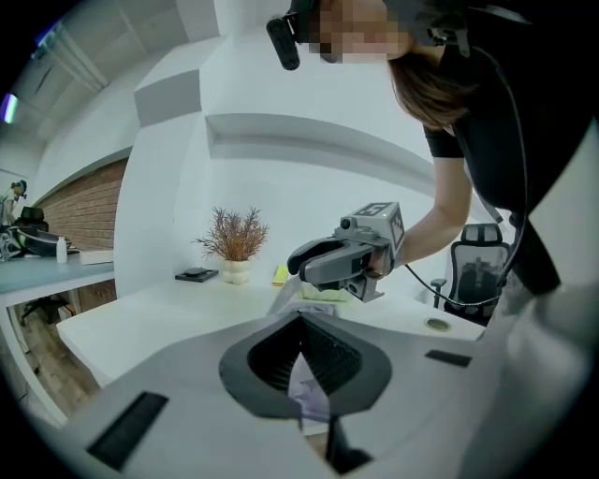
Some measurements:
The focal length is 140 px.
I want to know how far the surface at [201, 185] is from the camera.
56.6 centimetres or so.
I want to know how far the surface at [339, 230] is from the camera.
23.6 centimetres or so.
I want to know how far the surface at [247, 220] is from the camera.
46.0 centimetres or so.
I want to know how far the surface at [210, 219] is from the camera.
61.2 centimetres or so.
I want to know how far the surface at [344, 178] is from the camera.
70.5 centimetres or so.
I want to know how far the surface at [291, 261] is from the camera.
18.0 centimetres or so.
